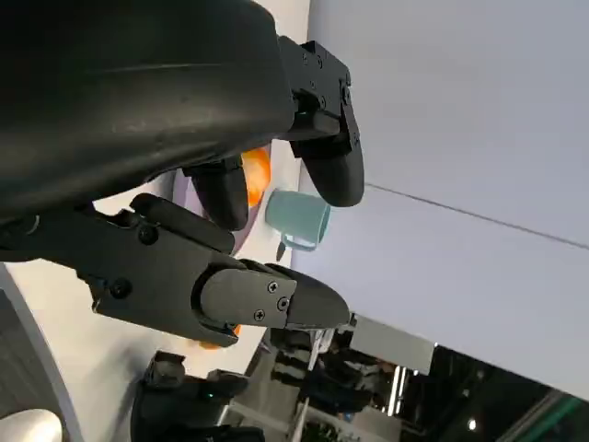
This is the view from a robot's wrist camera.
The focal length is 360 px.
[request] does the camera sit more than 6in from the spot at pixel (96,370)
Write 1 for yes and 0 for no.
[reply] 1
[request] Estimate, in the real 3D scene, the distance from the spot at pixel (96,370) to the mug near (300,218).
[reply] 14.7in
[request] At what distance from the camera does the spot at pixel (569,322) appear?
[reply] 28.0in
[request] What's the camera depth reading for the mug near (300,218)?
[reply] 23.7in
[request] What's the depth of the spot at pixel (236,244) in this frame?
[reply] 18.2in
